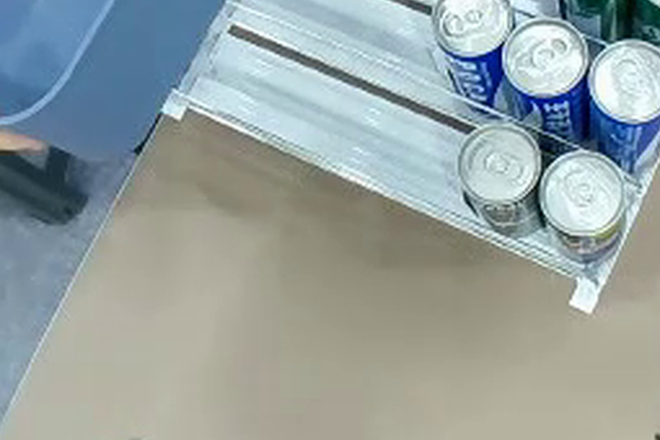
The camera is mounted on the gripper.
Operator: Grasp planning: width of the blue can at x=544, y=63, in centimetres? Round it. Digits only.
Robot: 5
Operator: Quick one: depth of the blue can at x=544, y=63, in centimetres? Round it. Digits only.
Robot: 55
